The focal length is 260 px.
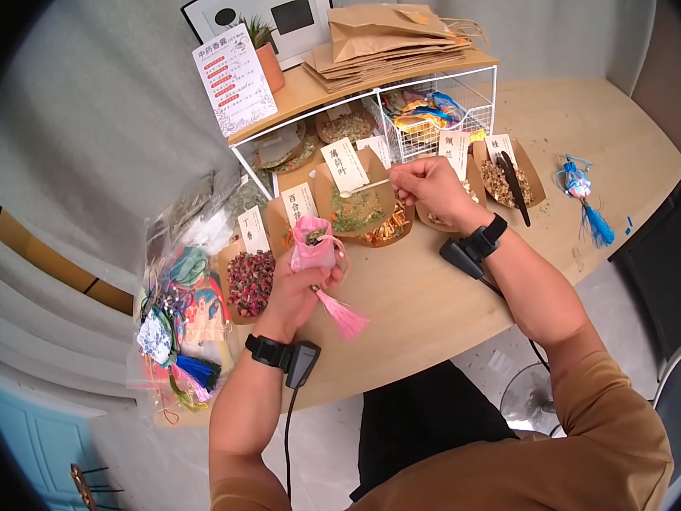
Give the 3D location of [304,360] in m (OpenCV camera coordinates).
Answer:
(-0.050, 0.142, 0.331)

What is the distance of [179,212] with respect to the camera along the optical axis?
51.8 cm

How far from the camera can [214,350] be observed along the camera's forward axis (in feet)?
1.297

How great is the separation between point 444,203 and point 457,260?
0.287 feet

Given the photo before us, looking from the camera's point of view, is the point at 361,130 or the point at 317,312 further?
the point at 361,130

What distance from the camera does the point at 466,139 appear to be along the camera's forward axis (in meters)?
0.401

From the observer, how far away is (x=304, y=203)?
1.562 ft

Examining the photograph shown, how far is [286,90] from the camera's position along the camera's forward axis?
41.3 cm

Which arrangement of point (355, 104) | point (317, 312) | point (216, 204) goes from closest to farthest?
point (317, 312) → point (216, 204) → point (355, 104)

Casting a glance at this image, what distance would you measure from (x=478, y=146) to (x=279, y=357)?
0.511m

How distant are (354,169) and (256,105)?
206mm

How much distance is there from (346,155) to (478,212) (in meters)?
0.259

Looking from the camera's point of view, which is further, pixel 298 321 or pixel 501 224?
pixel 298 321

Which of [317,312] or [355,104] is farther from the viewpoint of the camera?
[355,104]

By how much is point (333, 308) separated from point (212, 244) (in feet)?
1.015

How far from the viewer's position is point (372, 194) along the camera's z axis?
429mm

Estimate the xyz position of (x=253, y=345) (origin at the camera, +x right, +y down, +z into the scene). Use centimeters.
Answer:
(-12.0, 12.2, 32.7)

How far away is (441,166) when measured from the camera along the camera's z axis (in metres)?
0.310

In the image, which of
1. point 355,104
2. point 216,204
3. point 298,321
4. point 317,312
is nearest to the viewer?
point 298,321

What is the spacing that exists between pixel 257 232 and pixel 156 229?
0.328 meters

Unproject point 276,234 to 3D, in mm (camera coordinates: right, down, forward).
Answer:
(-112, -36, 445)

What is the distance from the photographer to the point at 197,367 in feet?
1.201

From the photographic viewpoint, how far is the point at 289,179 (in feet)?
1.678
